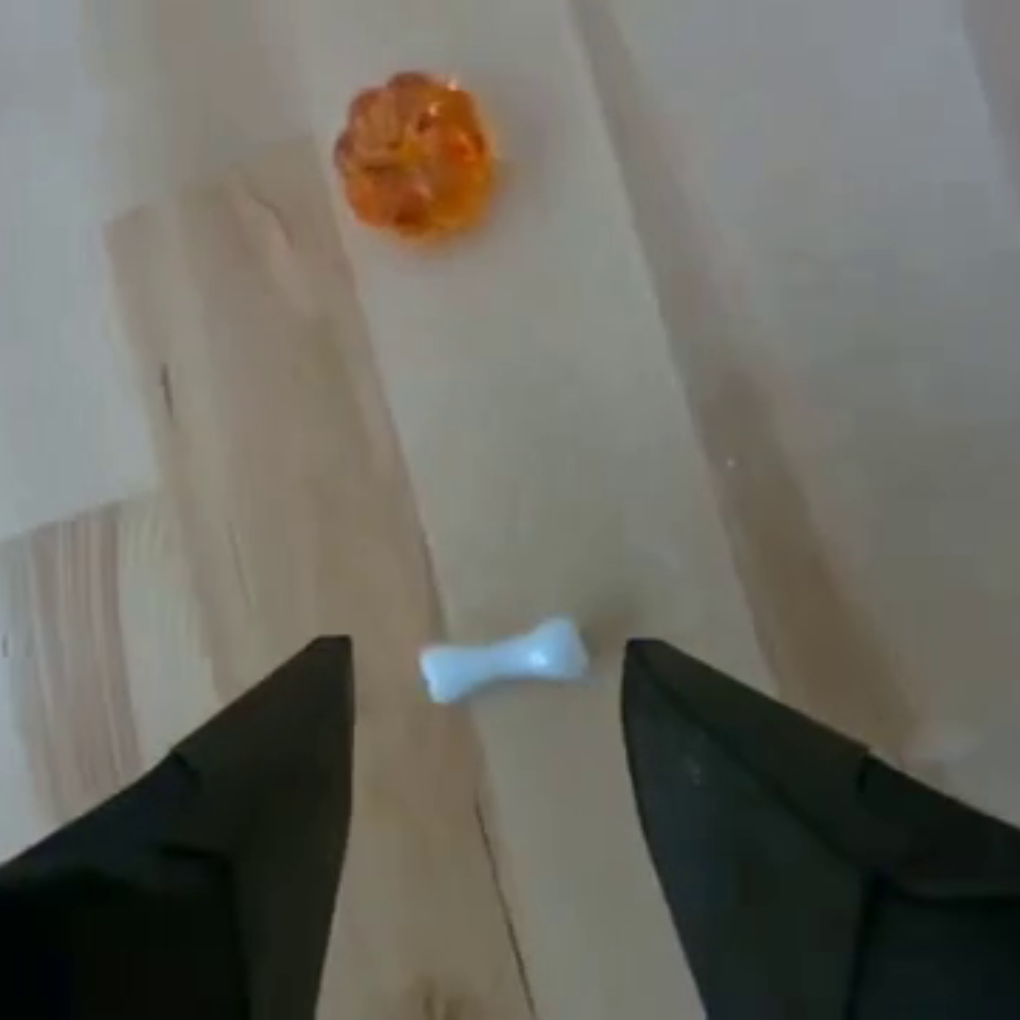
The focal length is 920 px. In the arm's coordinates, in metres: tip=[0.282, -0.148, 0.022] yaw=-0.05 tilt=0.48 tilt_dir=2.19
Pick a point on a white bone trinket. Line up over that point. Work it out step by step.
White bone trinket: at (505, 658)
Spot straight below the gripper: (536, 651)
Gap right in the picture ≈ -0.004 m
Gap up in the picture ≈ -0.001 m
Picture right, in the arm's axes = (cos(yaw), sin(yaw)) = (cos(-0.05), sin(-0.05)) = (0.999, -0.050)
Picture up, in the arm's axes = (-sin(yaw), cos(yaw)) = (0.050, 0.999)
Move = gap right × picture right + gap up × picture up = -0.004 × (0.999, -0.050) + (-0.001) × (0.050, 0.999) = (-0.004, -0.001) m
Goal = tip + move = (0.282, -0.148) + (-0.004, -0.001) = (0.278, -0.149) m
Length of the move = √((-0.004)² + (-0.001)²) = 0.004 m
Lined up already (within 0.02 m)? 0.004 < 0.02, so yes
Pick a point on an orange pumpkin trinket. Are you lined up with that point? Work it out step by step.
Orange pumpkin trinket: at (415, 154)
Spot straight below the gripper: (536, 651)
Gap right in the picture ≈ -0.015 m
Gap up in the picture ≈ 0.073 m
Picture right, in the arm's axes = (cos(yaw), sin(yaw)) = (cos(-0.05), sin(-0.05)) = (0.999, -0.050)
Picture up, in the arm's axes = (-sin(yaw), cos(yaw)) = (0.050, 0.999)
Move = gap right × picture right + gap up × picture up = -0.015 × (0.999, -0.050) + 0.073 × (0.050, 0.999) = (-0.011, 0.074) m
Goal = tip + move = (0.282, -0.148) + (-0.011, 0.074) = (0.271, -0.074) m
Length of the move = √((-0.011)² + 0.074²) = 0.075 m
Lined up (within 0.02 m)? 0.075 ≥ 0.02, so no
